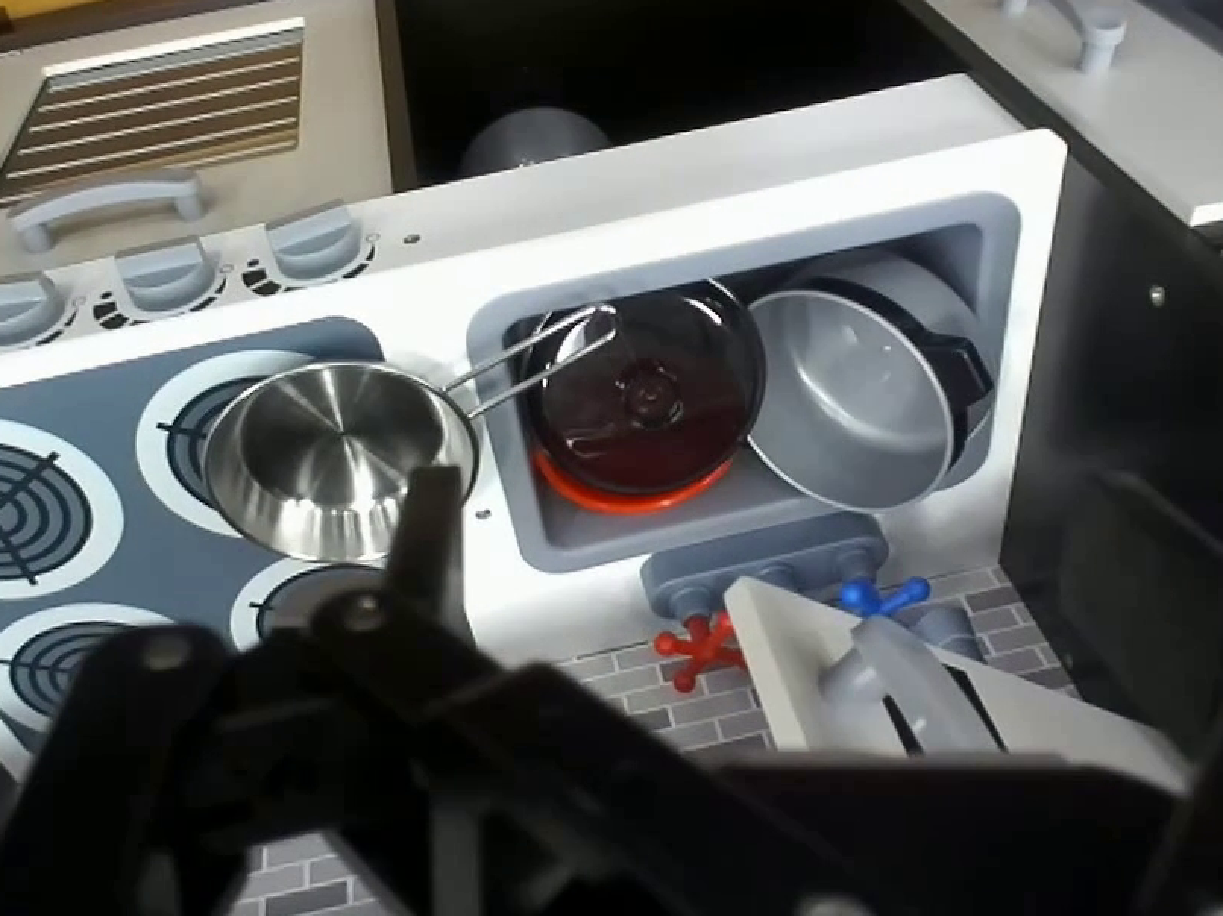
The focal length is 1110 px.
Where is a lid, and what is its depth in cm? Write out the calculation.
Location: (641, 420)
Opposite edges: (579, 481), (738, 305)
Apparent span = sqrt((738 - 579)**2 + (481 - 305)**2) = 237 px
True span ~ 12.0 cm
Distance from the camera = focal length * true span / apparent span = 1110 * 12.0 / 237 = 56.2 cm
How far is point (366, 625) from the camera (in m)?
0.113
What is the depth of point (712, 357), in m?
0.539
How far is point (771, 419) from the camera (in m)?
0.587
